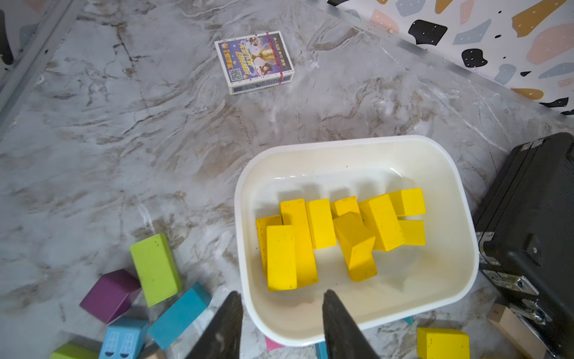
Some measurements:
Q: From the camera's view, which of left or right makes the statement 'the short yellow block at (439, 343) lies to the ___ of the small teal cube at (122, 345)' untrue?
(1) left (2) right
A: (1)
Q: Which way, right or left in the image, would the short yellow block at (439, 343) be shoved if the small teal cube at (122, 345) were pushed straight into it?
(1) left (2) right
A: (2)
